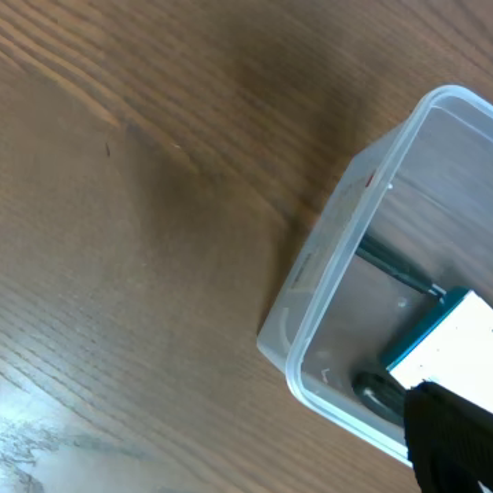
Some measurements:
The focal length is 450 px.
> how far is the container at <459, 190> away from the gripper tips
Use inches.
13.0
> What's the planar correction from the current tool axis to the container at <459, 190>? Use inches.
right: 8.1, down: 1.5
